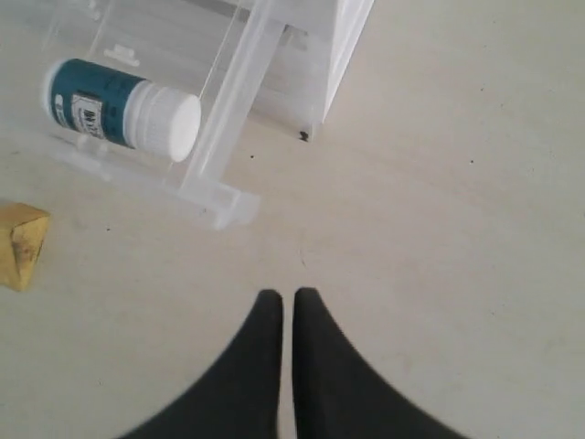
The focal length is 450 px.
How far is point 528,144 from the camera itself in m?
0.394

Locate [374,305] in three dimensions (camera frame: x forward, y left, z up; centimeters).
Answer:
(37.7, -7.0, -8.9)

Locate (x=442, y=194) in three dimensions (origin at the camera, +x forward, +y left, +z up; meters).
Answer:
(0.390, -0.131, 0.004)

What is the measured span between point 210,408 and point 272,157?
1.130ft

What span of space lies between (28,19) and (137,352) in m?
0.328

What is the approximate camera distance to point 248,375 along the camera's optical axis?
3.01 inches

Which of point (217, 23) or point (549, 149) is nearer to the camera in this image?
point (217, 23)

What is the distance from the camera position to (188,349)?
0.379 metres

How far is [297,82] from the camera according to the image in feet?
1.064

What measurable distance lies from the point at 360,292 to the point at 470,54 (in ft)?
0.771

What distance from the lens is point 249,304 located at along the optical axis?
383 mm

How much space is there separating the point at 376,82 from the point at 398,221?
0.420 ft

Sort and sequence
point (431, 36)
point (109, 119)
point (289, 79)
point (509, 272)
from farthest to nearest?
point (431, 36)
point (509, 272)
point (289, 79)
point (109, 119)

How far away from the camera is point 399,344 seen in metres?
0.371

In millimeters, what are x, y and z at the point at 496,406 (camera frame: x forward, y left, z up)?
(360, -163, -164)

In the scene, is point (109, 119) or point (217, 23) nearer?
point (109, 119)

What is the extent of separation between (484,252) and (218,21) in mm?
280

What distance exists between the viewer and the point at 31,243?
38.1cm

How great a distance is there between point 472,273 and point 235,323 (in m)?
0.202

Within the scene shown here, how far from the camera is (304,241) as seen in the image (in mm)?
389

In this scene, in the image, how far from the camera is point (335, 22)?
235 mm

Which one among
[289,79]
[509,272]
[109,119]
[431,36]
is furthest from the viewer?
[431,36]
